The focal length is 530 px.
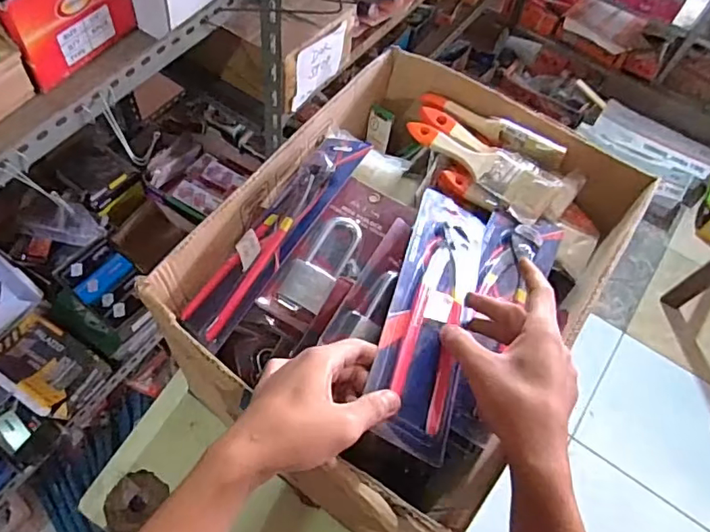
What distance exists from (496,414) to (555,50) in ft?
6.97

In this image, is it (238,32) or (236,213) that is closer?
(236,213)

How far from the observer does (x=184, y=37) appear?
2.108 feet

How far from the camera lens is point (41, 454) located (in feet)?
2.77

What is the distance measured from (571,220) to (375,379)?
0.35 meters

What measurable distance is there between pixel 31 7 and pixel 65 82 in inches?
3.54

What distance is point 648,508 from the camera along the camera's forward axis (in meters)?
1.47

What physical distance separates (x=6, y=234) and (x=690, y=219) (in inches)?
81.96

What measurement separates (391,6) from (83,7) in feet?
2.33

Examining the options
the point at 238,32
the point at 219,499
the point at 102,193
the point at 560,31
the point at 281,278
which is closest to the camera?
the point at 219,499

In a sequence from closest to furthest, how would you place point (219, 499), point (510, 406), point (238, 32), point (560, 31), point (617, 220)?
point (219, 499)
point (510, 406)
point (617, 220)
point (238, 32)
point (560, 31)

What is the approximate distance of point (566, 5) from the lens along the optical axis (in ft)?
7.50

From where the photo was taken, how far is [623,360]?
167.0cm

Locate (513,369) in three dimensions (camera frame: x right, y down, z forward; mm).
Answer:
(115, 76, 404)

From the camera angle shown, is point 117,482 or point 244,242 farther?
point 117,482

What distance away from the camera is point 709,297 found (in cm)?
183.2

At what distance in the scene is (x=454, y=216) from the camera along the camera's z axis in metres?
0.58

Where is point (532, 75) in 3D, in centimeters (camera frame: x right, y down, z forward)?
(70.2, -75.9, 220.0)

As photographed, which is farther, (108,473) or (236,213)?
(108,473)

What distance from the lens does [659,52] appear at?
2.04m

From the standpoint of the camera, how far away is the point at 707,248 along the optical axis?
1.83 m

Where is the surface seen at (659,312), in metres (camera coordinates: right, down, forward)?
(0.955, 0.146, 1.774)

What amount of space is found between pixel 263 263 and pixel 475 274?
213mm
